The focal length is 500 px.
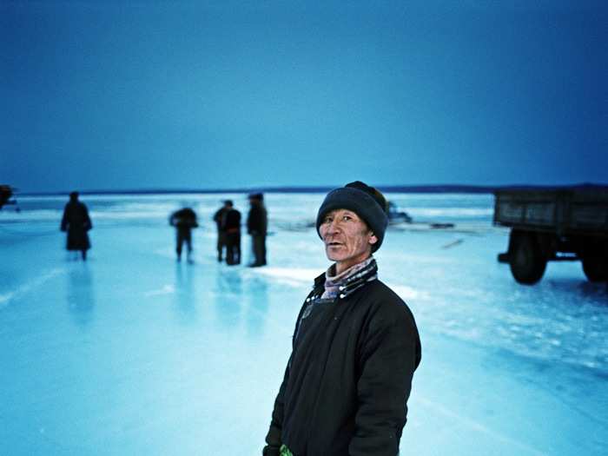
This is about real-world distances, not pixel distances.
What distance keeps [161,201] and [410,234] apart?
5242 cm

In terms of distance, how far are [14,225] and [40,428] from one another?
2068 cm

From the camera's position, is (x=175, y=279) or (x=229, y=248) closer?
(x=175, y=279)

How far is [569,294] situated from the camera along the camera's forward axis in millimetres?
8352

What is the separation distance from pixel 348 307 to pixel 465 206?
56329 mm

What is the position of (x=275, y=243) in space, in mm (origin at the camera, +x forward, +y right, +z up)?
(15680, -893, -494)

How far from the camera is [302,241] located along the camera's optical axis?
1645 centimetres

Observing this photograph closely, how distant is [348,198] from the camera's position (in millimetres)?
1862

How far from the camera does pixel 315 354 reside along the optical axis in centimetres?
176

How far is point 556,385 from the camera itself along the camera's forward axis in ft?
14.6

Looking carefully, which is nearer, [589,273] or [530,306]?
[530,306]

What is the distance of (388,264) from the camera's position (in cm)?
1126

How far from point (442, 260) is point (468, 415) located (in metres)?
8.47

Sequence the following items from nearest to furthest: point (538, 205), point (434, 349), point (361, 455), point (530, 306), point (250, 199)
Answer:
point (361, 455), point (434, 349), point (530, 306), point (538, 205), point (250, 199)

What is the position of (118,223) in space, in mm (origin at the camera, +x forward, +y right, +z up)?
(24266, -9077, 213)

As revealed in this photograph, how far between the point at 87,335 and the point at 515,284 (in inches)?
287

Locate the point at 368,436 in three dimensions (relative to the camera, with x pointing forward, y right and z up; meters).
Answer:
(1.57, 0.21, -0.66)

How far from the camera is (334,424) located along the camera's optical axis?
5.49 feet

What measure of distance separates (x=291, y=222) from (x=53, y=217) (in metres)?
13.1

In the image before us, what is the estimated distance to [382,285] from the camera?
68.9 inches

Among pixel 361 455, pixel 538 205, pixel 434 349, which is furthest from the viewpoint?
pixel 538 205

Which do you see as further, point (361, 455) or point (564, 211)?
point (564, 211)

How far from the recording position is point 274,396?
4176 mm
